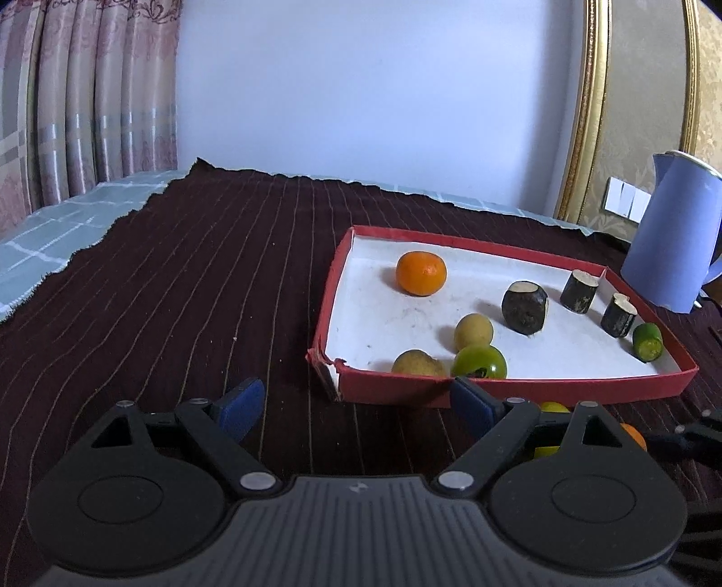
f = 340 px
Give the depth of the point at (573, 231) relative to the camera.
Approximately 54.2 cm.
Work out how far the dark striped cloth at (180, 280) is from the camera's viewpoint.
Approximately 26.9 cm.
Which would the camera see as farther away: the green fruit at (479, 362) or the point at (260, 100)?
The point at (260, 100).
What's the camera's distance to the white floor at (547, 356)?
Approximately 23.2 cm.
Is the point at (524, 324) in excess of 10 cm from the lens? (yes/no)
Yes.
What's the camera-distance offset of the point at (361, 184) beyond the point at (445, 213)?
Approximately 8.0 cm.
